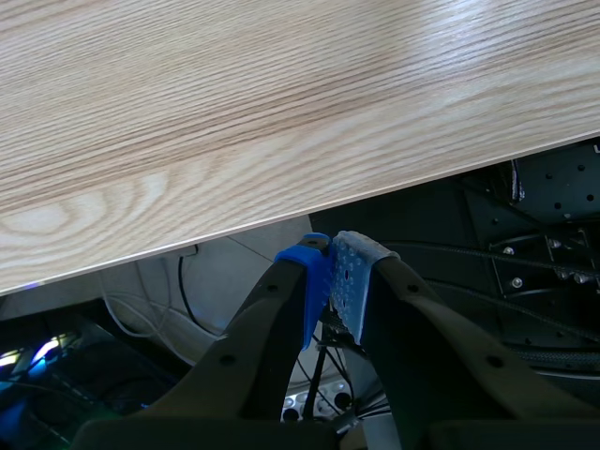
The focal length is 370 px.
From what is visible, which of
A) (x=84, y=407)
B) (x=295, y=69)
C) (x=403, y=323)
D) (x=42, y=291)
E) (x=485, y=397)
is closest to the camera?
(x=485, y=397)

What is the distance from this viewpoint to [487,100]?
0.153 m

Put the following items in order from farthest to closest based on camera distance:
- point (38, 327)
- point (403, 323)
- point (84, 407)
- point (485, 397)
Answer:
point (38, 327), point (84, 407), point (403, 323), point (485, 397)

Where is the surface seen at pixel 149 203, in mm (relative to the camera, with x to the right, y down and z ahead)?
(-70, -13, 168)

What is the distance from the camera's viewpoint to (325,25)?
16.1 cm

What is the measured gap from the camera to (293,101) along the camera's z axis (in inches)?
6.38

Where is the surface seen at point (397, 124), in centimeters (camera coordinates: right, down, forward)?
(4.1, -4.6, 15.7)

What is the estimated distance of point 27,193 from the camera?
0.176 metres

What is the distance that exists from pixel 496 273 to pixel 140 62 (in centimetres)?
34.1

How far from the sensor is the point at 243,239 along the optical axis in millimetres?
911

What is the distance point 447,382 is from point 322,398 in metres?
0.820

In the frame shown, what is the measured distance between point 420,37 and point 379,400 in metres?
0.328

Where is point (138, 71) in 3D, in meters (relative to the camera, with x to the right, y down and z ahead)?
(-0.077, -0.075, 0.171)

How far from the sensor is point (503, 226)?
357 mm

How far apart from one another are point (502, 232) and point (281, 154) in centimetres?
28.5

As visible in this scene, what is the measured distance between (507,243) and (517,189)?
5.2 centimetres

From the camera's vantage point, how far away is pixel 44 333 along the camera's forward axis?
0.838 m

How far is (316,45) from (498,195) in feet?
0.899

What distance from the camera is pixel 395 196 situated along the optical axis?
37.6 centimetres

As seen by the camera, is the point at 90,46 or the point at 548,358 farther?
the point at 548,358

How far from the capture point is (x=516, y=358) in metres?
0.070

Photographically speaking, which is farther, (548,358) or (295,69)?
(548,358)

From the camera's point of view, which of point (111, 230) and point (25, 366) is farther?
point (25, 366)
